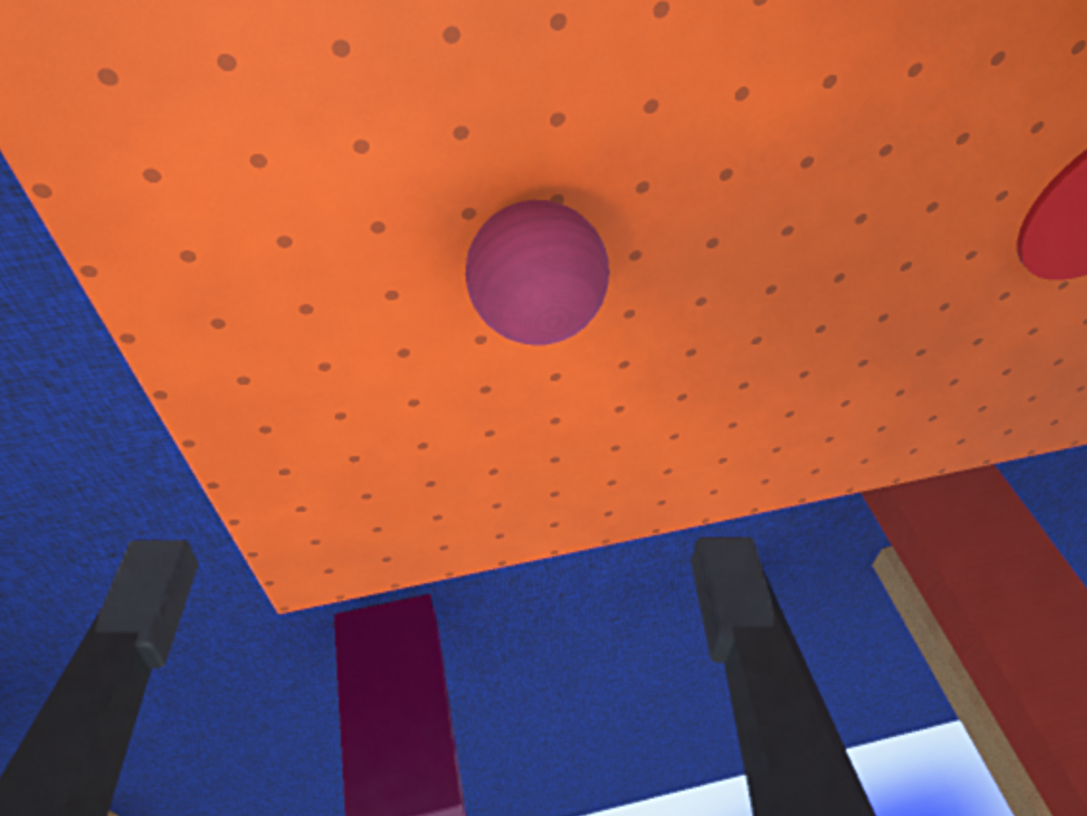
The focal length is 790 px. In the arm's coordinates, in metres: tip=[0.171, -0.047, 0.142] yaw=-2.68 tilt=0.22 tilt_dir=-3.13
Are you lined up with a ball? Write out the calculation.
Ball: pixel (537, 272)
Going straight down, the gripper lands at: (366, 77)
Error right in the picture ≈ 0.046 m
Error up in the picture ≈ -0.050 m
Picture right, in the arm's axes = (cos(yaw), sin(yaw)) = (cos(-2.68), sin(-2.68)) = (-0.895, -0.445)
Picture up, in the arm's axes = (-sin(yaw), cos(yaw)) = (0.445, -0.895)
Move = error right · picture right + error up · picture up = 0.046 · (-0.895, -0.445) + (-0.050) · (0.445, -0.895) = (-0.063, 0.024) m
Target = tip + move = (0.171, -0.047) + (-0.063, 0.024) = (0.108, -0.023) m
Length of the move = √((-0.063)² + 0.024²) = 0.067 m
Lined up (within 0.02 m)? 0.067 ≥ 0.02, so no
